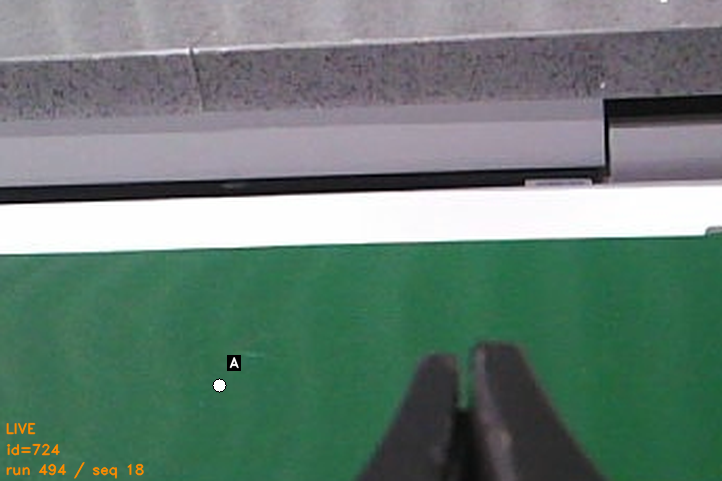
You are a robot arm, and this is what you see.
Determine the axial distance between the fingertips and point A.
0.187m
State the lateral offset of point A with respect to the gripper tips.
0.082m to the left
